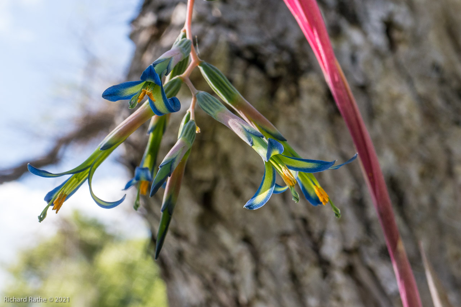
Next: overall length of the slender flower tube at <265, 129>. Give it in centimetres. 7.0
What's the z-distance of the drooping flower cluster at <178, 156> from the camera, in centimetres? 11.8
